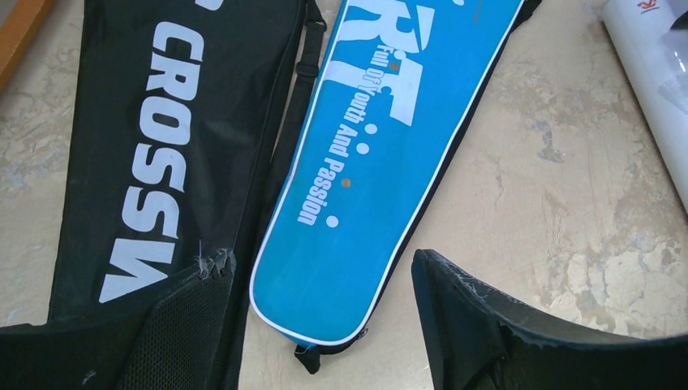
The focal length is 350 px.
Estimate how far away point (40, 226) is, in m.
0.285
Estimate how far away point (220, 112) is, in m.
0.333
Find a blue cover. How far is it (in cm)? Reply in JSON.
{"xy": [411, 50], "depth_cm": 38.2}
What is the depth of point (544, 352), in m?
0.061
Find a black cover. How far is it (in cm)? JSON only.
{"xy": [187, 62], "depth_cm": 33.8}
